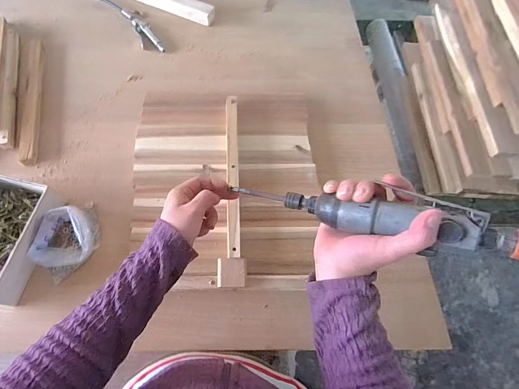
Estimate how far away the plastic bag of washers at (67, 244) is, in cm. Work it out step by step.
Edges: (91, 208), (37, 265)
True size ~ 13.1 cm
Apparent size = sqrt((91 - 37)**2 + (265 - 208)**2) = 79 px
Focal length ~ 310 px
Distance = focal length * true size / apparent size = 310 * 13.1 / 79 = 51.4 cm
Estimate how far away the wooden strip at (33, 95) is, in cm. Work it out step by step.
Edges: (34, 39), (26, 165)
True size ~ 28.2 cm
Apparent size = sqrt((34 - 26)**2 + (165 - 39)**2) = 126 px
Distance = focal length * true size / apparent size = 310 * 28.2 / 126 = 69.4 cm
